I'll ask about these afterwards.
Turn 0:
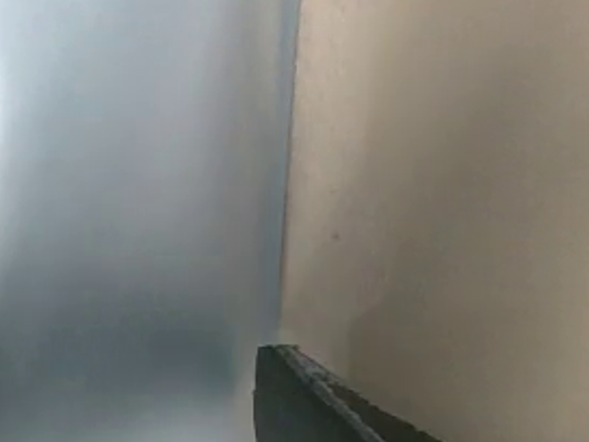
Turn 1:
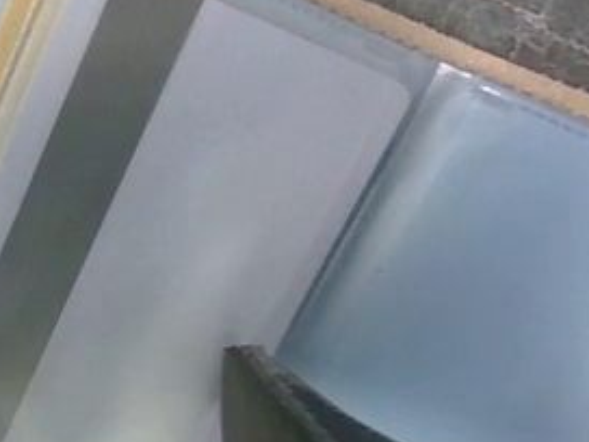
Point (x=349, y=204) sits 6.0 in from the camera.
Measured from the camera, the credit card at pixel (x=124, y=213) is 5.6 in away.
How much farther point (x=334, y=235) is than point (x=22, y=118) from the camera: 0.8 in.
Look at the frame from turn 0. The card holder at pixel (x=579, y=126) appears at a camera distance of 4.8 in.
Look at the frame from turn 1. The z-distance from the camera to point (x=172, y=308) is 5.9 in.
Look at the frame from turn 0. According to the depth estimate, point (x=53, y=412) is 5.3 in from the camera.
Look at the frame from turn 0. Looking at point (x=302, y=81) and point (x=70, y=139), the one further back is point (x=302, y=81).
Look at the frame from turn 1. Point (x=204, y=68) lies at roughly 5.5 in from the camera.
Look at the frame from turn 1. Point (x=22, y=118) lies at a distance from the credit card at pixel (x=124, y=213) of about 0.9 in.
